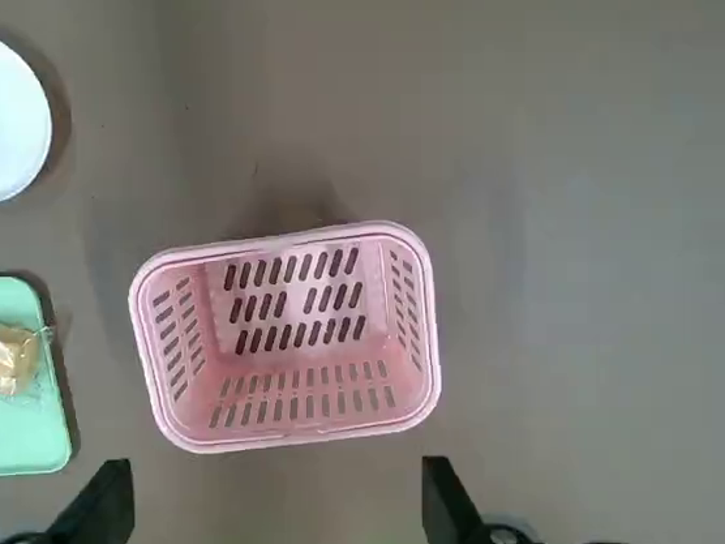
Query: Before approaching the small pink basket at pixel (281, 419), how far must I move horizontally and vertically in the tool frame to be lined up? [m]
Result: Left: 0.022 m / down: 0.125 m.
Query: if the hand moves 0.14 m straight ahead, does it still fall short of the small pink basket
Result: Yes.
